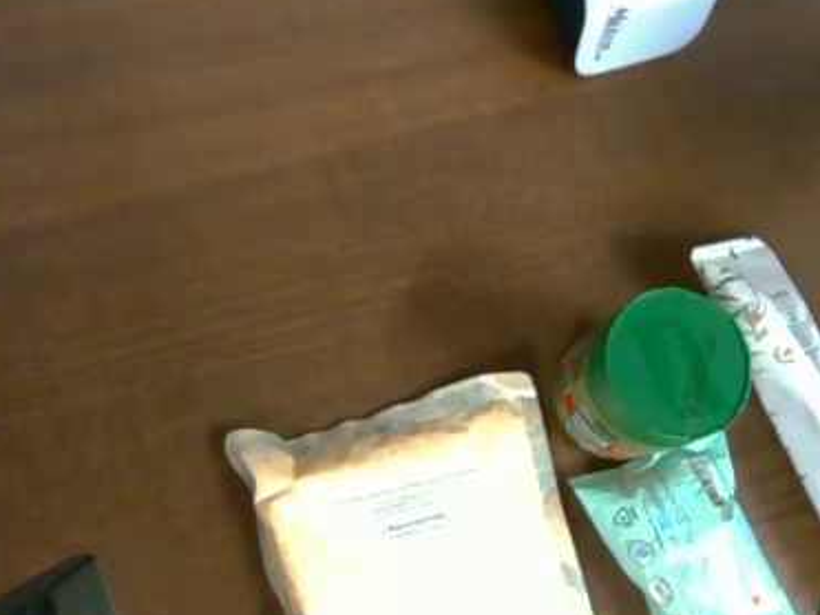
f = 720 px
Question: If a crop box centered on the packet at <416, 538> were slid until it was centered on the teal pouch, would it slide right or left?
Answer: Right

Question: If you counted objects on each side of the photo's vertical midline, which side's count, left or right, would include the teal pouch?
Answer: Right

